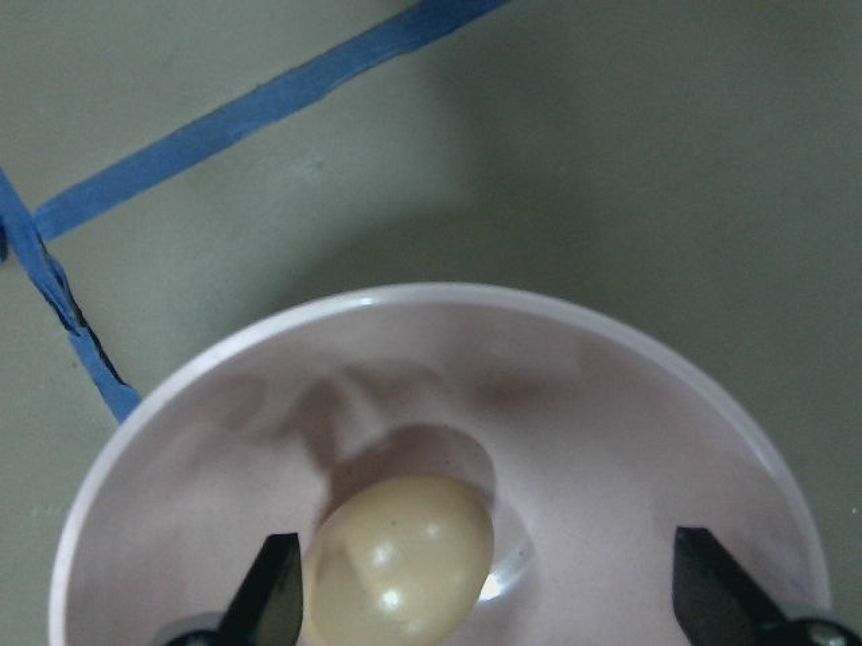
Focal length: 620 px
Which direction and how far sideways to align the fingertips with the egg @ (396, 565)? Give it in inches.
0.8 in to the left

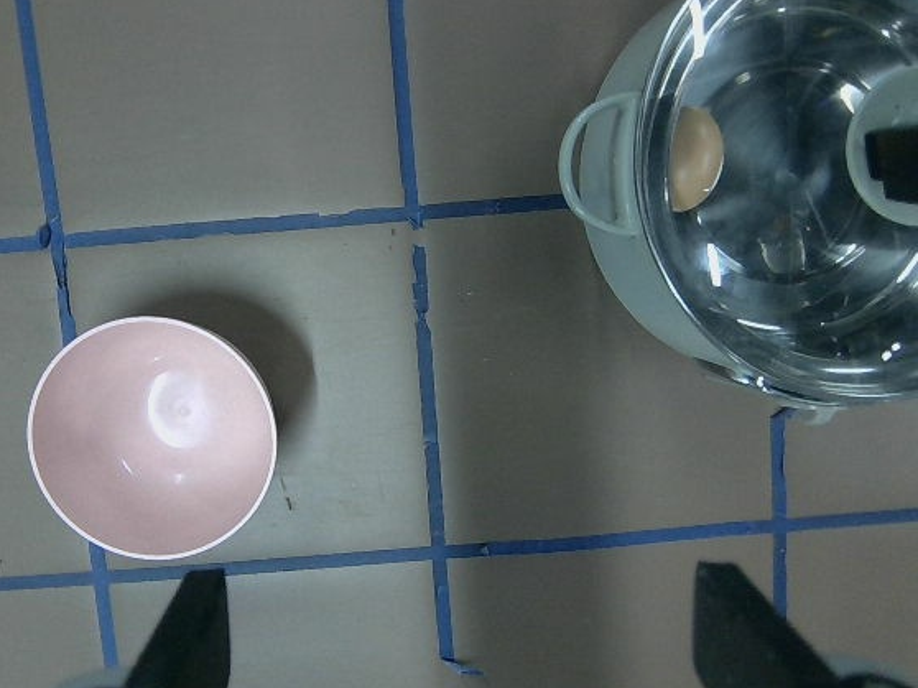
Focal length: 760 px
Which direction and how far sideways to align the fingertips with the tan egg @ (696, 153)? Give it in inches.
6.1 in to the right

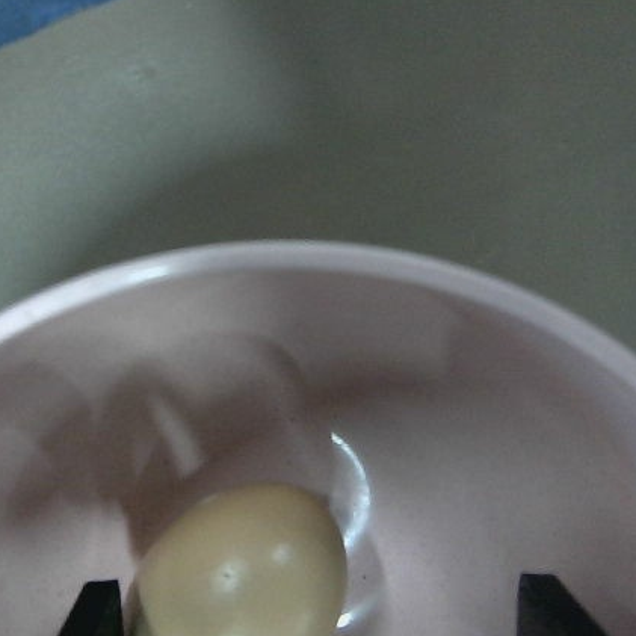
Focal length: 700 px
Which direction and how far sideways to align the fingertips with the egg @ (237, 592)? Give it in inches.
0.7 in to the left

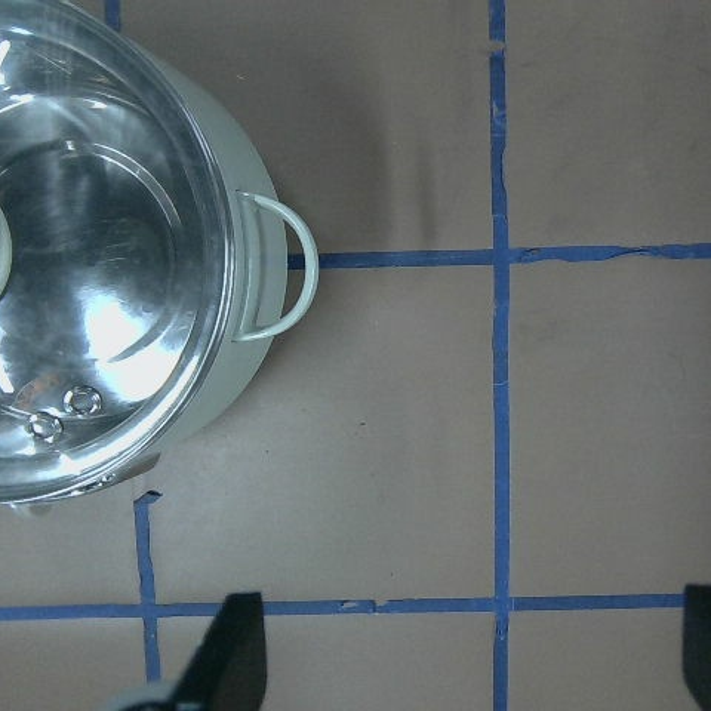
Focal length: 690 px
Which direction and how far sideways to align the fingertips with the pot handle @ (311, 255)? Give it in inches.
2.5 in to the left

